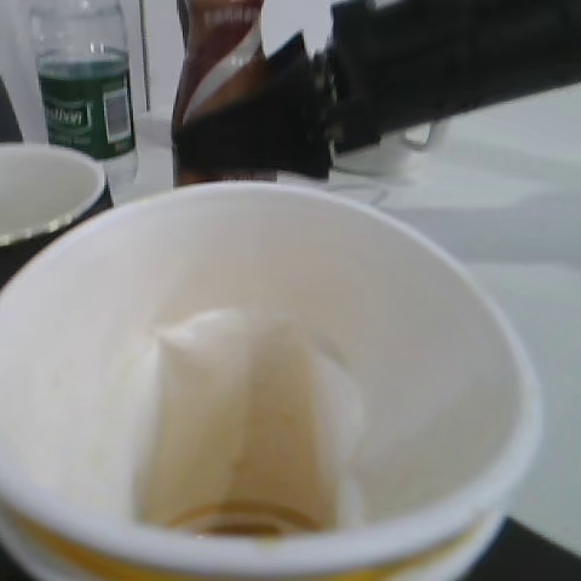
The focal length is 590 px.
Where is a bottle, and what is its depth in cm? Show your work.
Location: (79, 35)
Endpoints: (42, 98), (129, 90)
Apparent size = sqrt((129 - 42)**2 + (98 - 90)**2) = 87 px
Physical size ~ 5.3 cm
Depth = focal length * physical size / apparent size = 590 * 5.3 / 87 = 35.9 cm
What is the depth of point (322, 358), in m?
0.108
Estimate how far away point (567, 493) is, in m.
0.196
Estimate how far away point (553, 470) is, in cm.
20.3
